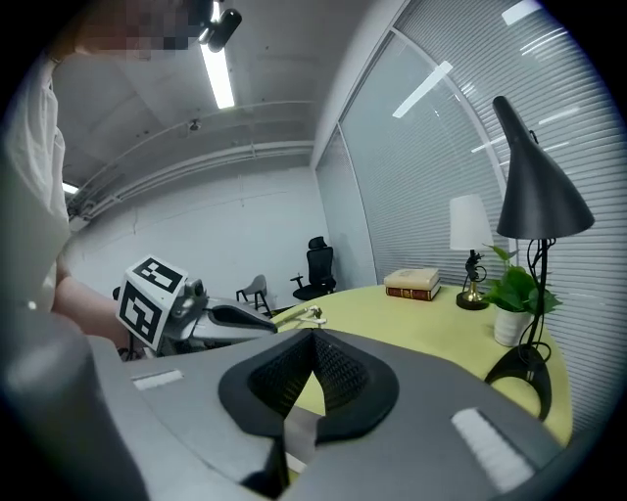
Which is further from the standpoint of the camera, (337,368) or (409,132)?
(409,132)

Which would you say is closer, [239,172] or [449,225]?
[449,225]

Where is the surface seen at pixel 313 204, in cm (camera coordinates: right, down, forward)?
(-0.7, -81.7, 252.6)

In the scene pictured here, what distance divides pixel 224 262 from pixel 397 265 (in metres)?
2.43

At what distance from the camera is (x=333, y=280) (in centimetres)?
210.4

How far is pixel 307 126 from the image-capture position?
2.18 m

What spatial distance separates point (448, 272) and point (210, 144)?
11.593ft

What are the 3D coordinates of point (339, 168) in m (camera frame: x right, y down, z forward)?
(0.298, -0.987, 1.616)

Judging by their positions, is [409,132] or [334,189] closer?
[409,132]

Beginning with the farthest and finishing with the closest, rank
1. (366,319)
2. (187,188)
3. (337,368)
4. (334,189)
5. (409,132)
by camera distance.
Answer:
1. (187,188)
2. (334,189)
3. (409,132)
4. (366,319)
5. (337,368)

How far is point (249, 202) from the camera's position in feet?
7.68

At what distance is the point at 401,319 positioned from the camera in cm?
44.1

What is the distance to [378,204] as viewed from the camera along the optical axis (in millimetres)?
1131

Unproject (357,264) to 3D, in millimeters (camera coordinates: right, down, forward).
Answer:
(498, 154, 1684)

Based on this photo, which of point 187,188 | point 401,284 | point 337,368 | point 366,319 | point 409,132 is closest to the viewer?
point 337,368

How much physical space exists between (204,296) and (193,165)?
273.8cm

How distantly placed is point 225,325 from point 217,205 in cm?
275.3

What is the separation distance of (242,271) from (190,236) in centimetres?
114.1

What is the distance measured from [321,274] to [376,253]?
3.484 feet

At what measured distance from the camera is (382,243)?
3.883 ft

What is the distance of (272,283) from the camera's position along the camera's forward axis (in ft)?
7.82

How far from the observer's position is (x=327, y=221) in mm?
2362

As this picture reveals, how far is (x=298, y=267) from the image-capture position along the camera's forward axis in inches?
96.87
